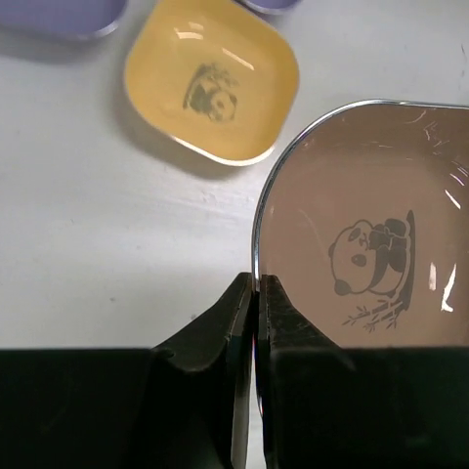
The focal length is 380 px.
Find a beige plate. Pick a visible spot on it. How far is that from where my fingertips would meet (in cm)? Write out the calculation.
Where the fingertips would meet: pixel (257, 281), depth ≈ 14.9 cm
Beige plate: pixel (212, 73), depth ≈ 36.0 cm
Ahead = object depth - fingertip depth = 36.0 - 14.9 = 21.1 cm
Right of the fingertips ≈ -5.1 cm
Down from the fingertips ≈ -17.4 cm
Distance = sqrt(ahead^2 + right^2 + down^2) = sqrt(21.1^2 + (-5.1)^2 + (-17.4)^2) = 27.8 cm
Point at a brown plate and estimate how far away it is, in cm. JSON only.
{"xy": [401, 220], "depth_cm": 17.5}
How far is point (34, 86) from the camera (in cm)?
30.5
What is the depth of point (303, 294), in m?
0.164
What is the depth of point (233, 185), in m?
0.362
